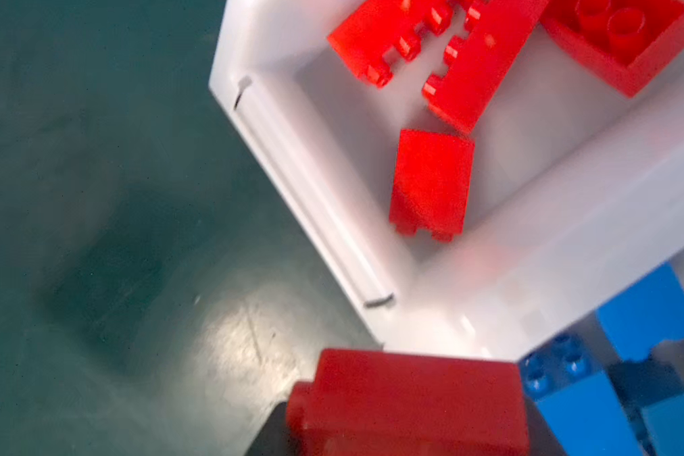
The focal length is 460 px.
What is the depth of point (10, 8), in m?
0.225
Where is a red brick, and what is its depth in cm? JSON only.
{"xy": [414, 415], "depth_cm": 7.8}
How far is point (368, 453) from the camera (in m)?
0.078
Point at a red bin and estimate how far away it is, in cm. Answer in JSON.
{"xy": [235, 22], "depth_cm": 14.8}
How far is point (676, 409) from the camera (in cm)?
17.4
